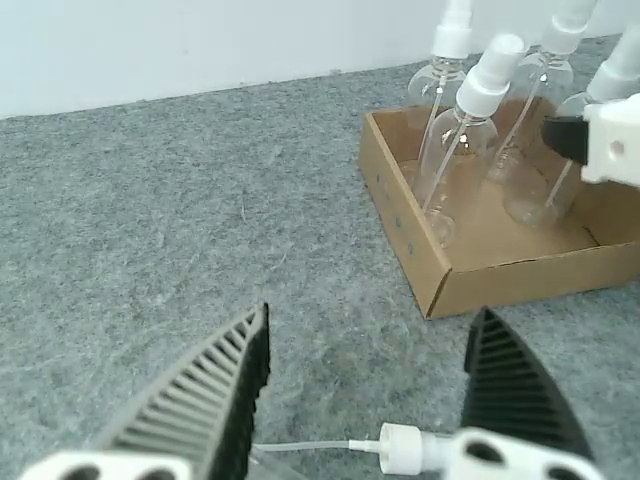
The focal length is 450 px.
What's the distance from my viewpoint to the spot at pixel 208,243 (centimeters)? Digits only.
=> 33.6
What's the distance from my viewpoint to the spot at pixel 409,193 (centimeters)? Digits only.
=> 31.0
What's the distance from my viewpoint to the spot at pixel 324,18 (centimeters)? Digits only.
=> 47.9
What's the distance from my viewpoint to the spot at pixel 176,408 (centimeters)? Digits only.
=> 8.6
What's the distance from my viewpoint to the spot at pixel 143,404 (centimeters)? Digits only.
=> 8.7
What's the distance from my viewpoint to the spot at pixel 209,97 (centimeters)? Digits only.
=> 45.2
